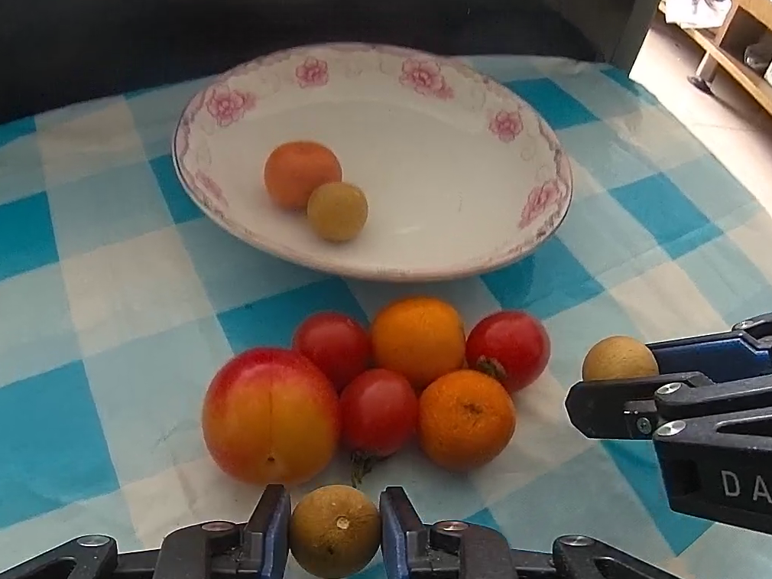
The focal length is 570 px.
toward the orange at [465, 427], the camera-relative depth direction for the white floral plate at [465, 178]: closer
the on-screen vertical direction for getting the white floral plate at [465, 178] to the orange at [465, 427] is down
